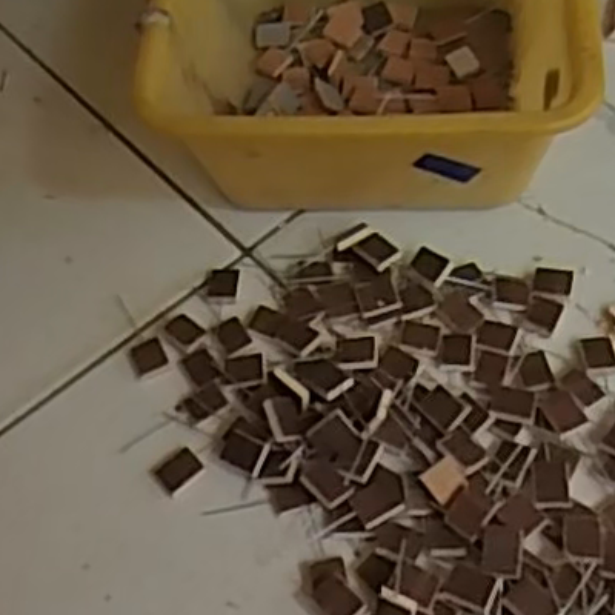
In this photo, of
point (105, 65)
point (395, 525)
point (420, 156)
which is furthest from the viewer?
point (105, 65)

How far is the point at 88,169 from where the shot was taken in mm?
712

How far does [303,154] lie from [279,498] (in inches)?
8.00

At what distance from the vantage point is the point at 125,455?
1.941ft

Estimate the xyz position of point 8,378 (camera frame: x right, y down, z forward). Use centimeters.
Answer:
(-18.1, 4.3, 62.9)

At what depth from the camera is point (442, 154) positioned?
1.977 ft

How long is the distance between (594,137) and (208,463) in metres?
0.341

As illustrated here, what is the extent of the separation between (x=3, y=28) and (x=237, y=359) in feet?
1.214

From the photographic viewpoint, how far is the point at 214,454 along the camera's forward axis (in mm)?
584

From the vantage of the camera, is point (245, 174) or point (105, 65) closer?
point (245, 174)

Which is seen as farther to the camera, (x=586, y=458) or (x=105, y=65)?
(x=105, y=65)

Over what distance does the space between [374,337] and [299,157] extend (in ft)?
0.386

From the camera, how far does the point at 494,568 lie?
525 mm

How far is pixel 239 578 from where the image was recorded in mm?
552

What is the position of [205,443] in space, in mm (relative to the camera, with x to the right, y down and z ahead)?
(-58, 77, 588)

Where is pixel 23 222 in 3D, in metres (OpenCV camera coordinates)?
(-0.189, -0.057, 0.687)

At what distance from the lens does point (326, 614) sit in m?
0.527

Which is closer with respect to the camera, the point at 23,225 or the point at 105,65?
the point at 23,225

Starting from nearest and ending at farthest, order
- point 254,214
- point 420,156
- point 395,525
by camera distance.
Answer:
point 395,525
point 420,156
point 254,214

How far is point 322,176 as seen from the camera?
2.052 feet

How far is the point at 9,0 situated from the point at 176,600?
51.6cm

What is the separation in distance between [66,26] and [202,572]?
0.456 metres

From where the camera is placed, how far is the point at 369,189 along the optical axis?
63.2 cm
